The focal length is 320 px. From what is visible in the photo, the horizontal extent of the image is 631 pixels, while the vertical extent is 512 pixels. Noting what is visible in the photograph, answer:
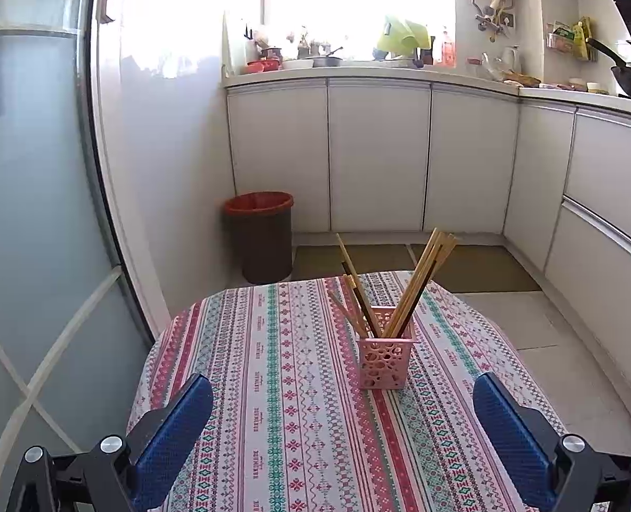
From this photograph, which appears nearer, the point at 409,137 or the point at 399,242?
the point at 409,137

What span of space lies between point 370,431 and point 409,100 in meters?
1.160

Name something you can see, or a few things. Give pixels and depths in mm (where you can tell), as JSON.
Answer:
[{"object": "red-lined waste bin", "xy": [260, 237], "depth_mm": 1117}, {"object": "frosted glass door", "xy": [6, 261]}, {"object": "patterned tablecloth", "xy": [293, 443], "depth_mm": 359}, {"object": "pink perforated holder", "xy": [387, 362], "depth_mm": 408}]

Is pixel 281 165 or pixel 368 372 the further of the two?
pixel 281 165

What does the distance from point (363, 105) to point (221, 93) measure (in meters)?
0.546

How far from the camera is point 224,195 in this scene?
46.91 inches

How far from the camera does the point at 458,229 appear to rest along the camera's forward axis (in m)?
1.355

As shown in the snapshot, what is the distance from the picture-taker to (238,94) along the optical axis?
1.140m

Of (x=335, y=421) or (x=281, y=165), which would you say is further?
(x=281, y=165)

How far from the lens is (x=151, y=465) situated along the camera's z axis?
0.062 metres

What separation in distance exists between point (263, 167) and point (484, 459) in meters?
1.229

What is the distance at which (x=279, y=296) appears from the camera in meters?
0.655

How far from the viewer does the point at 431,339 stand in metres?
0.515

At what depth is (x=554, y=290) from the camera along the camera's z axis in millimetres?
951

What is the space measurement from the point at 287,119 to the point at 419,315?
94.0 cm

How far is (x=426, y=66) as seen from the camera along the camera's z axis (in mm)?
1458

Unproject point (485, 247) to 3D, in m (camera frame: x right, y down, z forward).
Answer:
(0.795, -0.054, 1.364)

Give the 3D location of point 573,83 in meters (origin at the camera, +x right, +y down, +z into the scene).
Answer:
(1.280, -0.952, 1.076)
